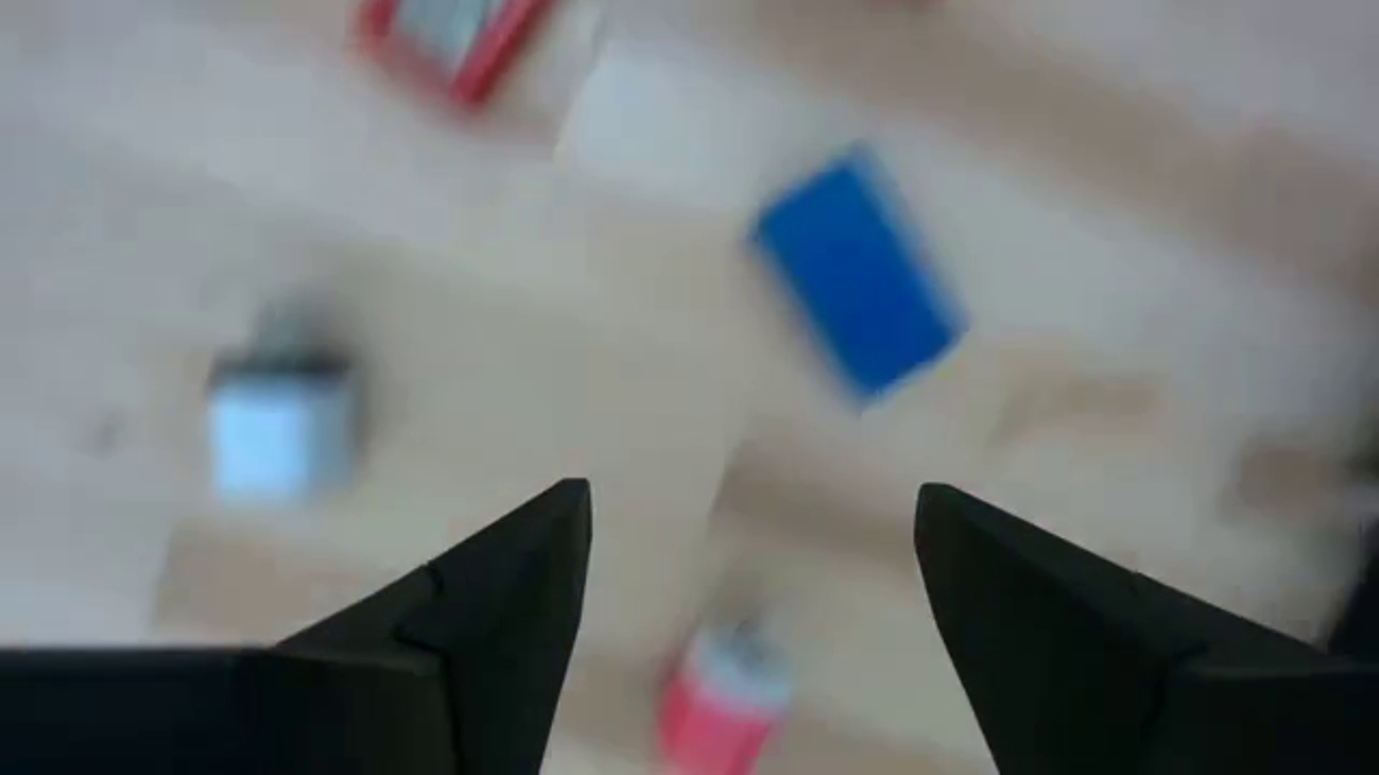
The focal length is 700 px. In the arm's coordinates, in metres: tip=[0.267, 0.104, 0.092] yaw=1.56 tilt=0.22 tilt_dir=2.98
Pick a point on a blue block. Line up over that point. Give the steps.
Blue block: pixel (850, 265)
Where the gripper would land: (715, 405)
Offset right in the picture ≈ 0.035 m
Offset up in the picture ≈ 0.040 m
Picture right, in the arm's axes = (cos(yaw), sin(yaw)) = (cos(1.56), sin(1.56)) = (0.011, 1.000)
Picture up, in the arm's axes = (-sin(yaw), cos(yaw)) = (-1.000, 0.011)
Move = offset right · picture right + offset up · picture up = 0.035 · (0.011, 1.000) + 0.040 · (-1.000, 0.011) = (-0.040, 0.035) m
Target = tip + move = (0.267, 0.104) + (-0.040, 0.035) = (0.227, 0.139) m
Length of the move = √((-0.040)² + 0.035²) = 0.053 m
Lined up to begin with (within 0.02 m)? 0.053 ≥ 0.02, so no
